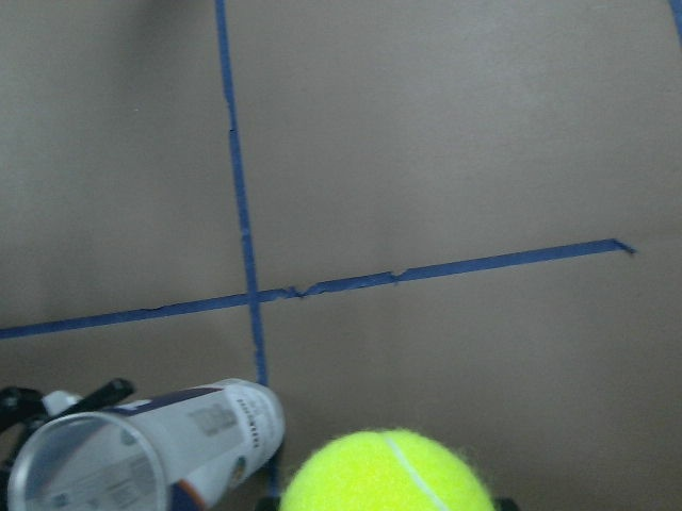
Relative to the camera, point (x=374, y=355) is deeper than point (x=26, y=429) by 14.0 cm.
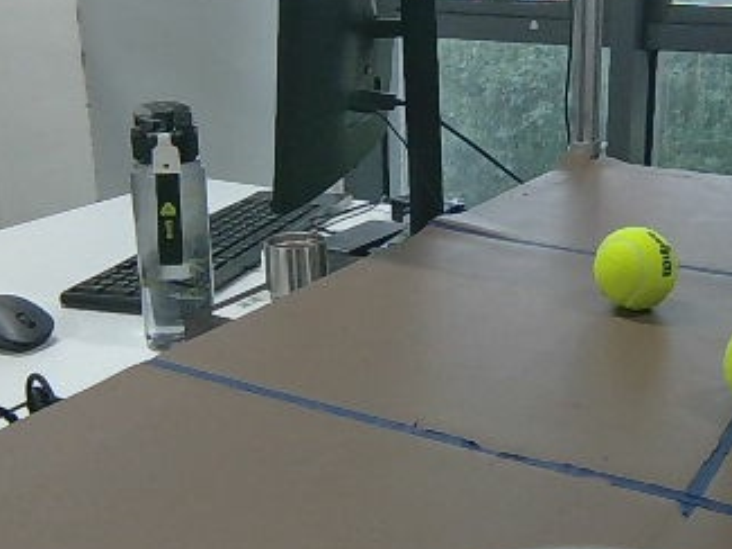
Relative to the camera, point (x=188, y=313) is deeper than point (x=309, y=302) by 17.3 cm.
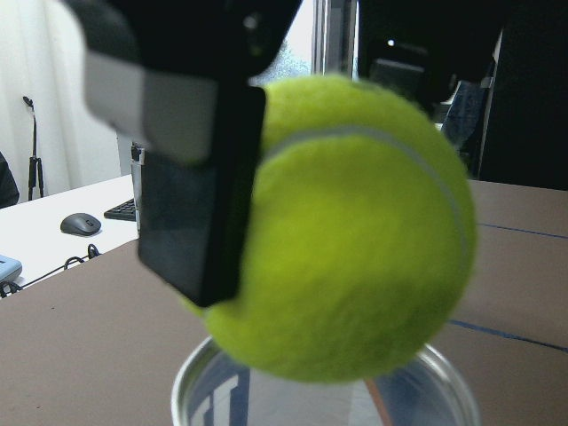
Relative to the camera, point (x=23, y=321) is deeper than point (x=371, y=202) by 40.8 cm.
